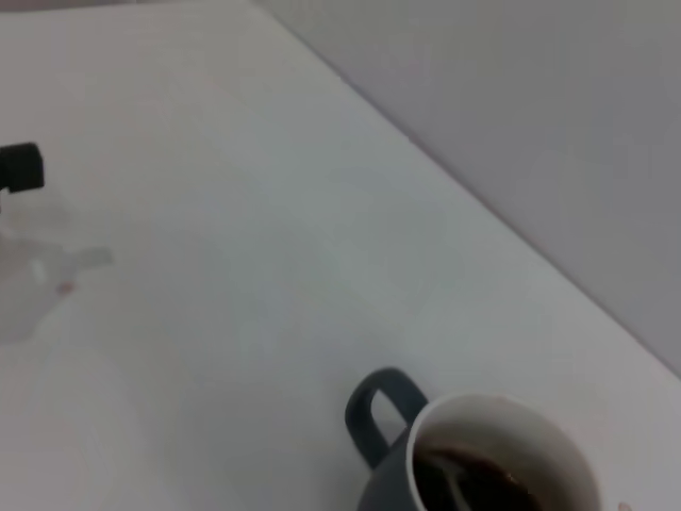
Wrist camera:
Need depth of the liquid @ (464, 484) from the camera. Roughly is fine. I'd say 11 in.
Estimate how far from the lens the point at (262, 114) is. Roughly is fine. Around 21 in.
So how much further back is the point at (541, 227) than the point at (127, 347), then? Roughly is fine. Roughly 5 in.
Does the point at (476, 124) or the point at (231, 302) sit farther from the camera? the point at (476, 124)
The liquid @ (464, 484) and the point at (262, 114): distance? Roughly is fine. Straight line: 14 in.
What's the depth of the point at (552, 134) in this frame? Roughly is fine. 17 in, roughly.
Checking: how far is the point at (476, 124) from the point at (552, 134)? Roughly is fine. Around 3 in.
